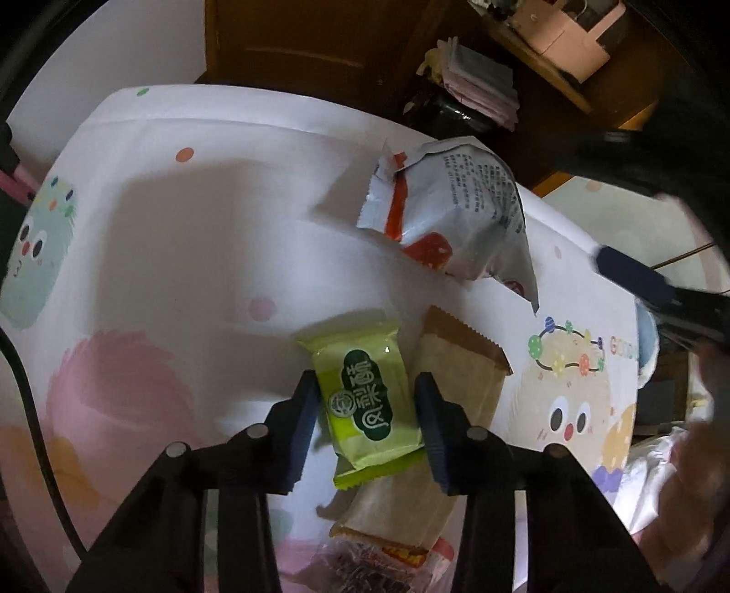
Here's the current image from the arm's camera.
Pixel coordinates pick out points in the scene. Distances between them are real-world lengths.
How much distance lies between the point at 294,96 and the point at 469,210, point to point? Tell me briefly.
Roughly 15.9 centimeters.
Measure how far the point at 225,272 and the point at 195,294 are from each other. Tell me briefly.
~1.9 centimeters
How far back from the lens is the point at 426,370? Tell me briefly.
13.2 centimeters or so.
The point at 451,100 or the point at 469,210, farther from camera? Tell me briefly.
The point at 451,100 is more distant.
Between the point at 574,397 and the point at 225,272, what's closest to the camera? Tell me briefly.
The point at 225,272 is in front.
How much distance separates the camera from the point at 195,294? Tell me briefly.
The depth is 11.8 centimeters.
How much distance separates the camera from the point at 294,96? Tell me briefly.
Somewhere near 15.9 centimeters.
